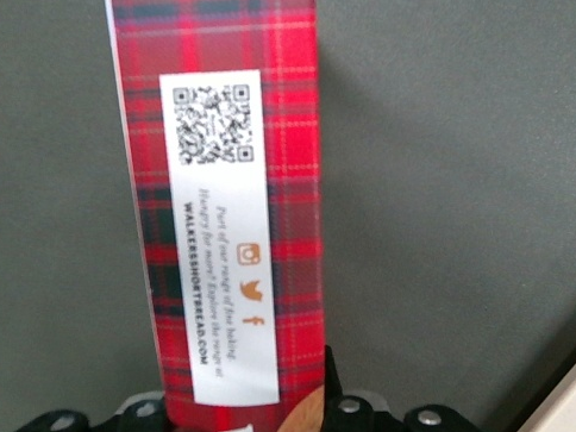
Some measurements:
Operator: is the camera less than 9 centimeters away from the point at column 17, row 87
Format: JSON
Robot: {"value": false}
Operator: Depth to the point at column 120, row 243, please. Report lengths in centimetres. Format: JSON
Robot: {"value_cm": 18.3}
Operator: Say how far the point at column 262, row 87 is from the point at column 120, row 243. Report lengths in centimetres. Format: JSON
Robot: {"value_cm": 12.0}
Operator: Estimate depth: the point at column 262, row 87. Report lengths in centimetres. Format: JSON
Robot: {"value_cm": 8.6}
Operator: Camera-to-point at column 487, row 108 range, in centimetres? Format: JSON
Robot: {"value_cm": 16.4}
